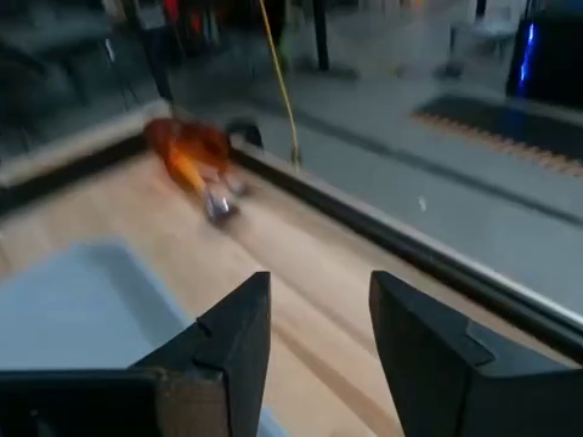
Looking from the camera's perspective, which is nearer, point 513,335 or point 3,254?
point 513,335

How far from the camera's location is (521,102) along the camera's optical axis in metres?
2.511

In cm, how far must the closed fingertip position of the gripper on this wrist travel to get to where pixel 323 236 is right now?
32.6

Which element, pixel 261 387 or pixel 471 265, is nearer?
pixel 261 387

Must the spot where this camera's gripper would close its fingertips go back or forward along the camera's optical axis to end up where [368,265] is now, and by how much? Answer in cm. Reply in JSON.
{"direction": "forward", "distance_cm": 28.1}

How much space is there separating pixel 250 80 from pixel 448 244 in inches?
101.17

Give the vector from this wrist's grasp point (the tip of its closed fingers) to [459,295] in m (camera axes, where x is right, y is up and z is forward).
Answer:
(0.138, -0.049, 0.238)

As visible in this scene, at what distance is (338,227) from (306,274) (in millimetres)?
77

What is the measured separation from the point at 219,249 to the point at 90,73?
151.62 inches

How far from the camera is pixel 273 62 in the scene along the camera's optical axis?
374.0cm

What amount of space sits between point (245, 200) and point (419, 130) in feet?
6.992

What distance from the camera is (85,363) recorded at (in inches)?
13.45

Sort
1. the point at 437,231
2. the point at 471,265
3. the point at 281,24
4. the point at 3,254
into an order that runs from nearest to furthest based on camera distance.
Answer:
the point at 471,265 → the point at 3,254 → the point at 437,231 → the point at 281,24

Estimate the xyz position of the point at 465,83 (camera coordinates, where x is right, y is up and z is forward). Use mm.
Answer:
(1262, 981, 2850)

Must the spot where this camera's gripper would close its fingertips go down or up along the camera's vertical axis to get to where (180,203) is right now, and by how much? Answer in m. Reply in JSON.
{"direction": "up", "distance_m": 0.039}

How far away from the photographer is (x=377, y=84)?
10.062ft

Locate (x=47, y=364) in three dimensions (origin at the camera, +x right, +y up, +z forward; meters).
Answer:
(-0.217, -0.130, 0.346)

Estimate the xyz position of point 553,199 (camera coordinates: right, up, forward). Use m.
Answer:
(1.160, 0.083, 1.743)

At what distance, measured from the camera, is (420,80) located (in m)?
3.011

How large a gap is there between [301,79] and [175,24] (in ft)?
4.783

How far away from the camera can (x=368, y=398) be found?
0.941 feet

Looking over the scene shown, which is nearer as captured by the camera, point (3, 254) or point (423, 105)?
point (3, 254)

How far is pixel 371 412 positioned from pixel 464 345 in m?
0.245

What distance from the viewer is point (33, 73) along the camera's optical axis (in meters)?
0.342

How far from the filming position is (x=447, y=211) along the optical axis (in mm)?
1773

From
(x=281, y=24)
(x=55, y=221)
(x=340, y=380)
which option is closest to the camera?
(x=340, y=380)

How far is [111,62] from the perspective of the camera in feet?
11.264
